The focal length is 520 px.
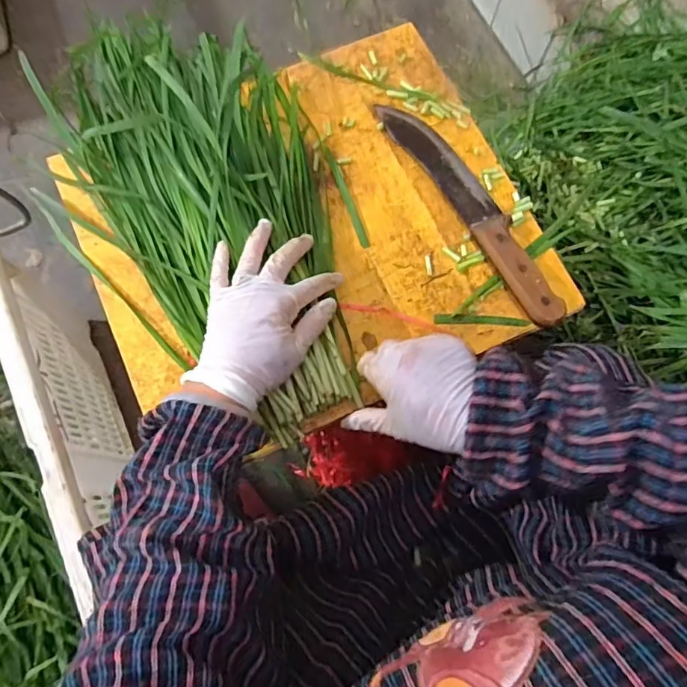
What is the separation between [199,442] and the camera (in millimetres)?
349

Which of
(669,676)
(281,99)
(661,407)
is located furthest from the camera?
(281,99)

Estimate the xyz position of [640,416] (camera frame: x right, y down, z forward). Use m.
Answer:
(0.178, 0.043, 0.310)

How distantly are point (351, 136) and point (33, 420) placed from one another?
419 mm

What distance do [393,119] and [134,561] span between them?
460 millimetres

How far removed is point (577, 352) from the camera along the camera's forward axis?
0.449 m

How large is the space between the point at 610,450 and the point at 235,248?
1.059 feet

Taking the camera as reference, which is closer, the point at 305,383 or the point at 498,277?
the point at 305,383

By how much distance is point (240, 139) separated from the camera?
49.2 cm

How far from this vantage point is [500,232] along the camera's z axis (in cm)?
48.4

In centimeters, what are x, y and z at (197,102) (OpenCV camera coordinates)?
(-14.5, -24.1, 51.1)

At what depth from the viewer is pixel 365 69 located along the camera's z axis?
0.550 meters

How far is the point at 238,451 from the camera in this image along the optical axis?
13.84 inches

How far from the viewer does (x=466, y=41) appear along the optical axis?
1.076 m

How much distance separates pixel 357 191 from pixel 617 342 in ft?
1.248

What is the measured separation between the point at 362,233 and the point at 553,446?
27.2 centimetres

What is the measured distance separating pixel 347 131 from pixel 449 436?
0.337 meters

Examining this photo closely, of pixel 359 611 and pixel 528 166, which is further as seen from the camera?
pixel 528 166

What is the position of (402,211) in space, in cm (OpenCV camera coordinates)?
(5.9, -13.2, 51.1)

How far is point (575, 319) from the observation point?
0.676 meters

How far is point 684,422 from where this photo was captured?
0.306 meters

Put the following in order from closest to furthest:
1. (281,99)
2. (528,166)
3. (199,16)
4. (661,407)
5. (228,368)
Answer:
1. (661,407)
2. (228,368)
3. (281,99)
4. (528,166)
5. (199,16)

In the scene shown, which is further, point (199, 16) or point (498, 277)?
point (199, 16)
